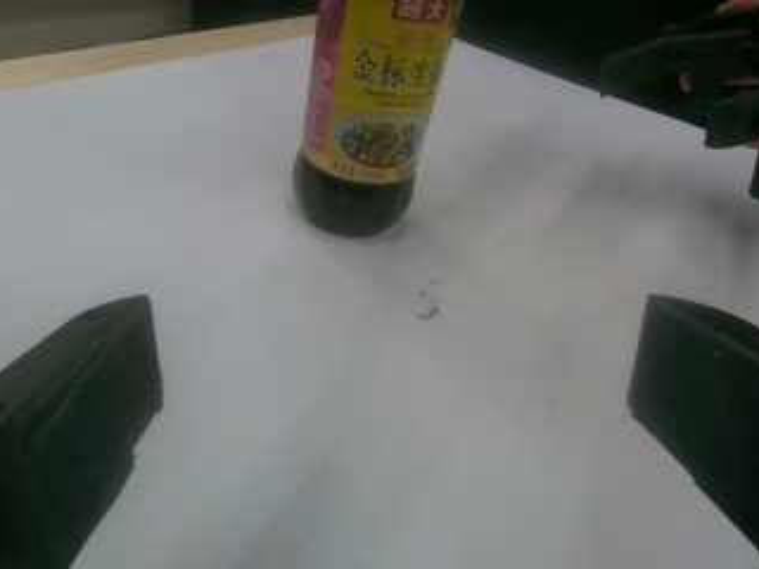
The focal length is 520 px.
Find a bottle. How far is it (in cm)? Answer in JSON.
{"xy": [383, 39], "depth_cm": 20.5}
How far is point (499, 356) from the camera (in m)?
0.227
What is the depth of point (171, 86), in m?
0.376
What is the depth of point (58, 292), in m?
0.211
